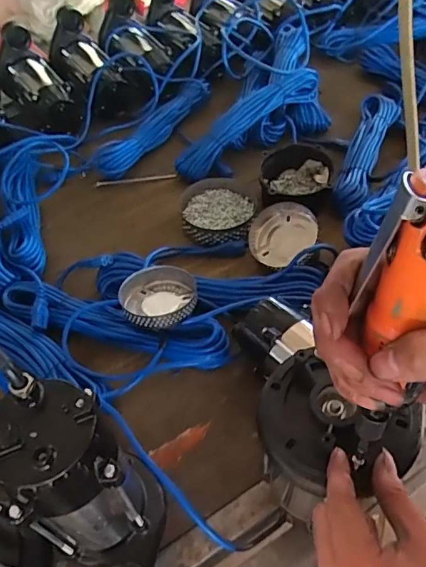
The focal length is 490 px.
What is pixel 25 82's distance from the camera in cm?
111.7

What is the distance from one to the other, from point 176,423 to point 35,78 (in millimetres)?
879

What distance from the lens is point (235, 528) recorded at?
546 mm

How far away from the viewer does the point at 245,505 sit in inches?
22.13

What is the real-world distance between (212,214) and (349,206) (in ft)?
0.792

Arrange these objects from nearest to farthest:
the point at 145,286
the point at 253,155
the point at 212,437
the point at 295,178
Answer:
the point at 212,437, the point at 145,286, the point at 295,178, the point at 253,155

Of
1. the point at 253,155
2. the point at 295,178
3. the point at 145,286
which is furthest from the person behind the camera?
the point at 253,155

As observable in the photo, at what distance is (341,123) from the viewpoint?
114.6cm

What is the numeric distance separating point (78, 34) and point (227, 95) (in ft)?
1.213

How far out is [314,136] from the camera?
1012 mm

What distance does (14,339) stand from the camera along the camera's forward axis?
2.267 feet

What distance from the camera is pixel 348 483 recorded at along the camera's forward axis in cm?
30.4

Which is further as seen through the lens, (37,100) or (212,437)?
(37,100)

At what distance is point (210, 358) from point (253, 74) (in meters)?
0.768

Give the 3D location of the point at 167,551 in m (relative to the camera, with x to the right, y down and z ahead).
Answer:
(-0.051, 0.301, 0.530)

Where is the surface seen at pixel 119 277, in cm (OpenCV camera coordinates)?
(-14.3, -0.8, 75.1)

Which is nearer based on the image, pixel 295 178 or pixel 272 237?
pixel 272 237

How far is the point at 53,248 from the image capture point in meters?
0.882

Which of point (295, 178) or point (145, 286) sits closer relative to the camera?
point (145, 286)

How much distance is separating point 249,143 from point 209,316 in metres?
0.484

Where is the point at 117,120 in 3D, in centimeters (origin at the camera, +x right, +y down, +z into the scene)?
(-21.4, -36.3, 111.2)

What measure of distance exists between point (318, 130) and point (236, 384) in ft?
2.005

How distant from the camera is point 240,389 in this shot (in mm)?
658
